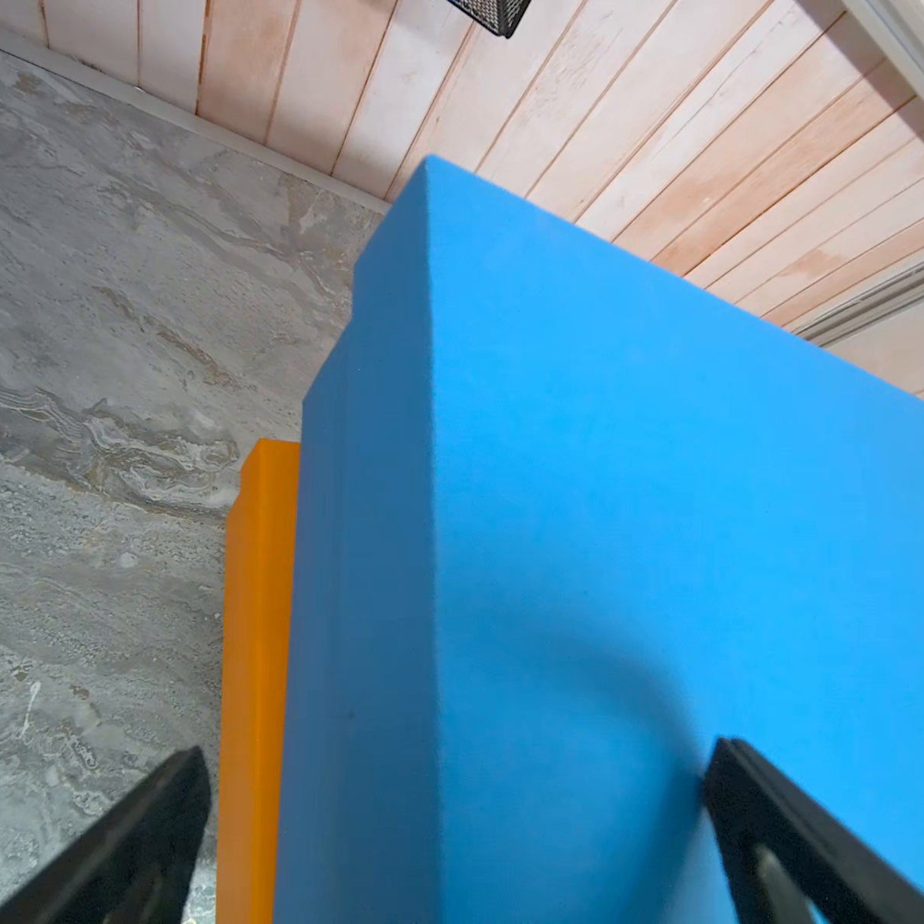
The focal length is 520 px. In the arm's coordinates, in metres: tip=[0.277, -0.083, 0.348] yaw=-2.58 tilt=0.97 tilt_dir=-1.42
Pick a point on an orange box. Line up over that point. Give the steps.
Orange box: at (264, 514)
Where the gripper would land: (462, 764)
Gap right in the image ~ -0.026 m
Gap up in the image ~ 0.068 m
Image right, in the arm's axes = (cos(yaw), sin(yaw)) = (cos(-2.58), sin(-2.58)) = (-0.846, -0.533)
Image up, in the arm's axes = (-sin(yaw), cos(yaw)) = (0.533, -0.846)
Move = gap right * image right + gap up * image up = -0.026 * (-0.846, -0.533) + 0.068 * (0.533, -0.846) = (0.058, -0.044) m
Goal = tip + move = (0.277, -0.083) + (0.058, -0.044) = (0.335, -0.127) m
Distance to move = sqrt(0.058**2 + (-0.044)**2) = 0.073 m
Lined up before moving (within 0.02 m)? 0.073 >= 0.02, so no
